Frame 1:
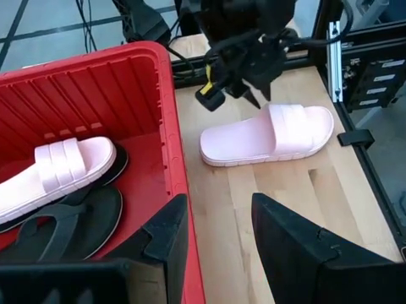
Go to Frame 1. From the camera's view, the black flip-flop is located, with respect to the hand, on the left.
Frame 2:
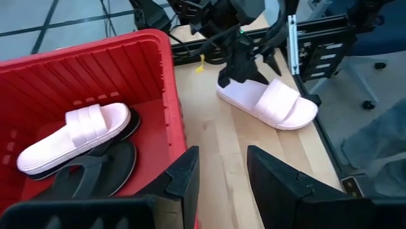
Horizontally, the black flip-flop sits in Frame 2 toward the left.
